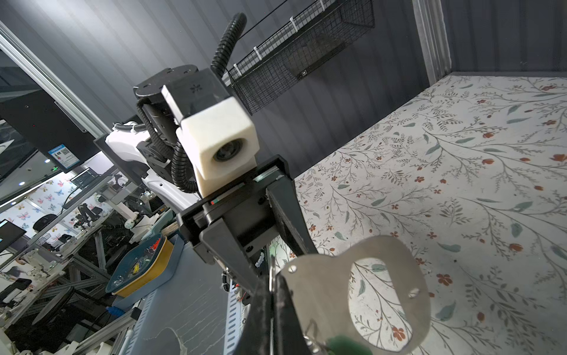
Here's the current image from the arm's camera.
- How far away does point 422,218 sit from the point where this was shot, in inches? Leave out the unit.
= 14.0
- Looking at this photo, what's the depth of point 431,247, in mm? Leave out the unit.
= 315
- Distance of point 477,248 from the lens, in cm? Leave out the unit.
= 28.3
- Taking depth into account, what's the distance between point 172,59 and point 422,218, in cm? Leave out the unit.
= 71.5
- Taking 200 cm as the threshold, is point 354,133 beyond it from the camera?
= No.
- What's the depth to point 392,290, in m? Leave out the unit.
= 0.304
